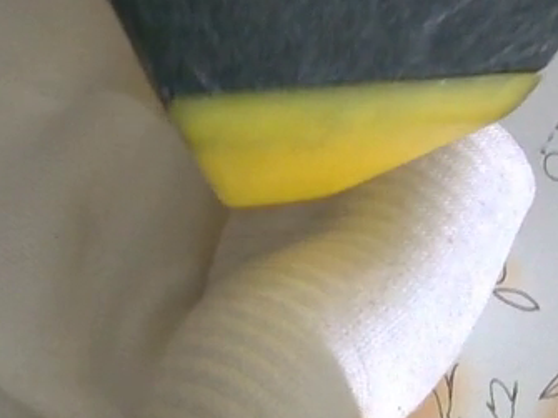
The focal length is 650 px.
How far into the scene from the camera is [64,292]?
109 millimetres

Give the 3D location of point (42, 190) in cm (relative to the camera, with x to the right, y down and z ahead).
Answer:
(-4.3, -0.3, 11.6)

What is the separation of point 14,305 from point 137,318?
22 mm

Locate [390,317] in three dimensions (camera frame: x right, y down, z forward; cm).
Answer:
(1.4, 1.4, 8.4)

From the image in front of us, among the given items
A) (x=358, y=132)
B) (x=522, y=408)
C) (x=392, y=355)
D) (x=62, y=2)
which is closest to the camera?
(x=358, y=132)

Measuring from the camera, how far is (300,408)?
7.4 centimetres

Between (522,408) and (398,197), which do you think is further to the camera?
(522,408)

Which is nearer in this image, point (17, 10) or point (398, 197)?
point (398, 197)

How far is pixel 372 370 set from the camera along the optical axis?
82 mm

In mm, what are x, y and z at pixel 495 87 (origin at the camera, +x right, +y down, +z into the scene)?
(20, -11, 61)

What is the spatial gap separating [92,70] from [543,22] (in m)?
0.093

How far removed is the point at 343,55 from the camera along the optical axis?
0.054 meters

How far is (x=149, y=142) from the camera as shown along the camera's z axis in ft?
0.399

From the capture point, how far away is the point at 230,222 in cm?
10.9

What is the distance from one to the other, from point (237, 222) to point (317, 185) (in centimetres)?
3.8

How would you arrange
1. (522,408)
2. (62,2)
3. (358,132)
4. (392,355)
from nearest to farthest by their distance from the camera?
1. (358,132)
2. (392,355)
3. (522,408)
4. (62,2)

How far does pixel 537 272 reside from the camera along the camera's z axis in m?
0.125

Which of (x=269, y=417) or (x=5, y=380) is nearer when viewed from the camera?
(x=269, y=417)

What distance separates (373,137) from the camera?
0.061 metres

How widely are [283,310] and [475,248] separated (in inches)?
1.27

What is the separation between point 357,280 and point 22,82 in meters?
0.080

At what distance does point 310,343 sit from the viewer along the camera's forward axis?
7.8 centimetres

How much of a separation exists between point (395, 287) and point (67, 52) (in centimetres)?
8.3
